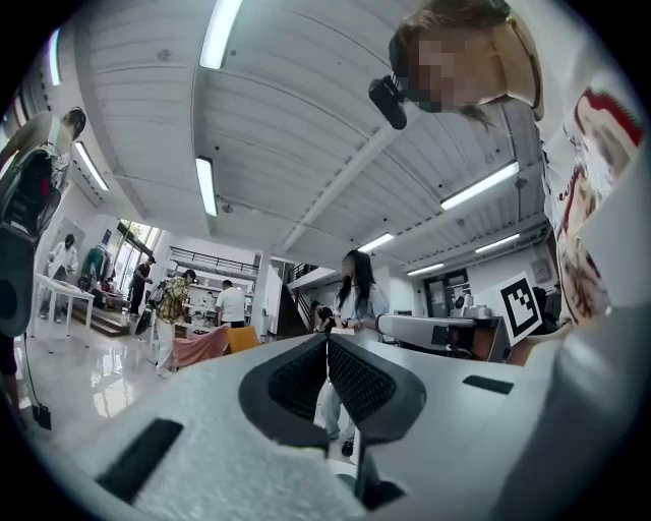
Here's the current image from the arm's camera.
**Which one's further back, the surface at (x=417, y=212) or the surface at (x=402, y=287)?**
the surface at (x=402, y=287)

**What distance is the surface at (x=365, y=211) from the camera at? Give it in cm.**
~273cm

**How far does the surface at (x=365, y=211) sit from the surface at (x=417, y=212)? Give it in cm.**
~103cm

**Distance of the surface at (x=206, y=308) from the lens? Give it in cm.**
~272cm

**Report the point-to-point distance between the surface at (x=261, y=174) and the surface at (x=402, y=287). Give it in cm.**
~522cm

